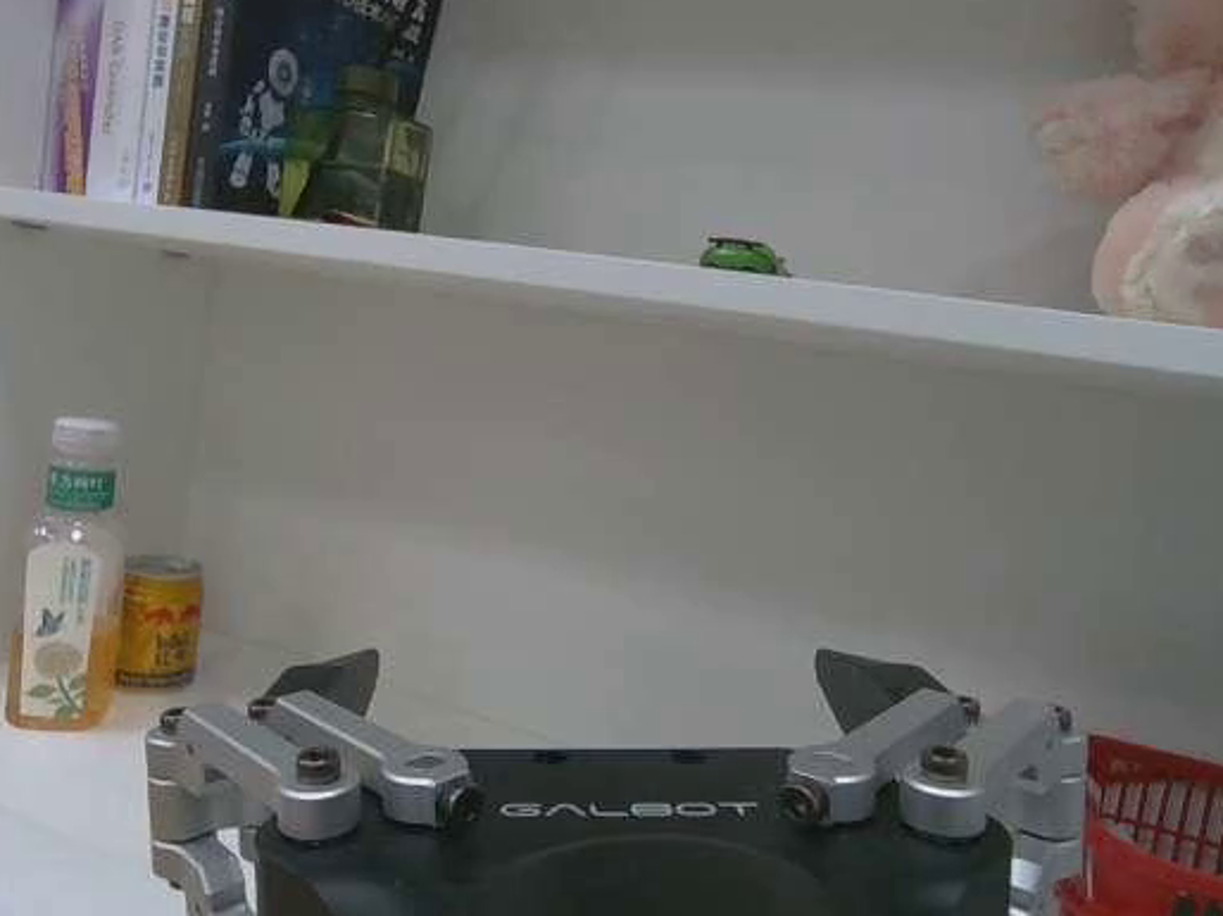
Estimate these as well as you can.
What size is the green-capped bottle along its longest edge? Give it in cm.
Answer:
20.5
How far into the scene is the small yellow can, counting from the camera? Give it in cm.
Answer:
67.8
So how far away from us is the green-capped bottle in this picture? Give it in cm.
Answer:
59.3
